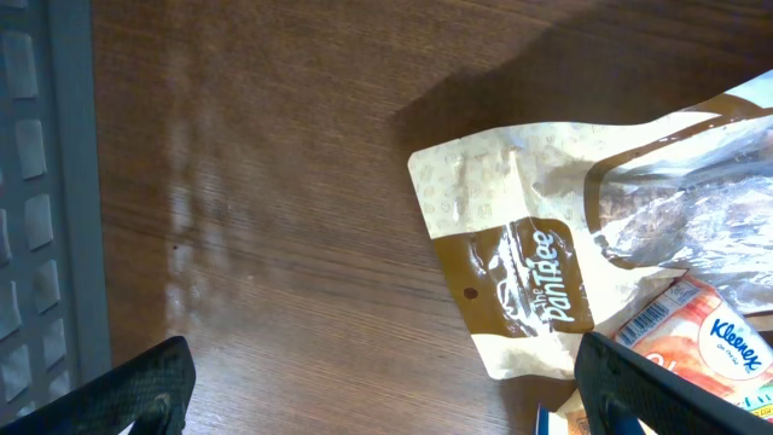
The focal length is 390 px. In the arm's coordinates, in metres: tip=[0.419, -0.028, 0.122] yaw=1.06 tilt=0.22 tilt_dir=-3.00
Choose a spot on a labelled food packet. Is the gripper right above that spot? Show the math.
Labelled food packet: pixel (575, 210)
Spot straight below the gripper: (418, 214)
Error right in the image: about 0.071 m
Error up in the image: about 0.015 m
Image right, in the arm's axes = (cos(yaw), sin(yaw)) = (cos(1.06), sin(1.06)) = (0.489, 0.872)
Image up, in the arm's axes = (-sin(yaw), cos(yaw)) = (-0.872, 0.489)
Move = error right * image right + error up * image up = 0.071 * (0.489, 0.872) + 0.015 * (-0.872, 0.489) = (0.022, 0.069) m
New position = tip + move = (0.419, -0.028) + (0.022, 0.069) = (0.441, 0.041) m
Length of the move = sqrt(0.022^2 + 0.069^2) = 0.072 m
Lined up (within 0.02 m)? 0.072 >= 0.02, so no
